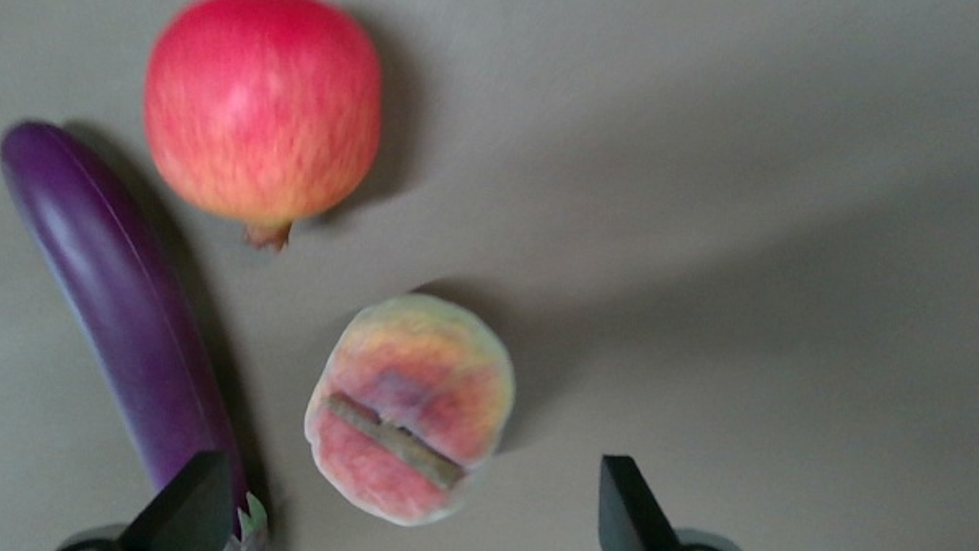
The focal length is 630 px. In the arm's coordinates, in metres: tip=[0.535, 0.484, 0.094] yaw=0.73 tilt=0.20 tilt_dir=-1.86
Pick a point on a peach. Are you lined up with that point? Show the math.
Peach: pixel (409, 409)
Spot straight below the gripper: (445, 404)
Gap right in the picture ≈ -0.013 m
Gap up in the picture ≈ -0.004 m
Picture right, in the arm's axes = (cos(yaw), sin(yaw)) = (cos(0.73), sin(0.73)) = (0.745, 0.667)
Picture up, in the arm's axes = (-sin(yaw), cos(yaw)) = (-0.667, 0.745)
Move = gap right · picture right + gap up · picture up = -0.013 · (0.745, 0.667) + (-0.004) · (-0.667, 0.745) = (-0.007, -0.012) m
Goal = tip + move = (0.535, 0.484) + (-0.007, -0.012) = (0.528, 0.472) m
Length of the move = √((-0.007)² + (-0.012)²) = 0.014 m
Lined up (within 0.02 m)? 0.014 < 0.02, so yes
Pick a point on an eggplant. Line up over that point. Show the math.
Eggplant: pixel (126, 305)
Spot straight below the gripper: (445, 404)
Gap right in the picture ≈ -0.127 m
Gap up in the picture ≈ 0.020 m
Picture right, in the arm's axes = (cos(yaw), sin(yaw)) = (cos(0.73), sin(0.73)) = (0.745, 0.667)
Picture up, in the arm's axes = (-sin(yaw), cos(yaw)) = (-0.667, 0.745)
Move = gap right · picture right + gap up · picture up = -0.127 · (0.745, 0.667) + 0.020 · (-0.667, 0.745) = (-0.108, -0.070) m
Goal = tip + move = (0.535, 0.484) + (-0.108, -0.070) = (0.427, 0.414) m
Length of the move = √((-0.108)² + (-0.070)²) = 0.129 m
Lined up before moving (within 0.02 m)? 0.129 ≥ 0.02, so no
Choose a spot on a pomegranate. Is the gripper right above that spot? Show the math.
Pomegranate: pixel (263, 110)
Spot straight below the gripper: (445, 404)
Gap right in the picture ≈ -0.049 m
Gap up in the picture ≈ 0.092 m
Picture right, in the arm's axes = (cos(yaw), sin(yaw)) = (cos(0.73), sin(0.73)) = (0.745, 0.667)
Picture up, in the arm's axes = (-sin(yaw), cos(yaw)) = (-0.667, 0.745)
Move = gap right · picture right + gap up · picture up = -0.049 · (0.745, 0.667) + 0.092 · (-0.667, 0.745) = (-0.098, 0.036) m
Goal = tip + move = (0.535, 0.484) + (-0.098, 0.036) = (0.437, 0.520) m
Length of the move = √((-0.098)² + 0.036²) = 0.104 m
Lined up (within 0.02 m)? 0.104 ≥ 0.02, so no
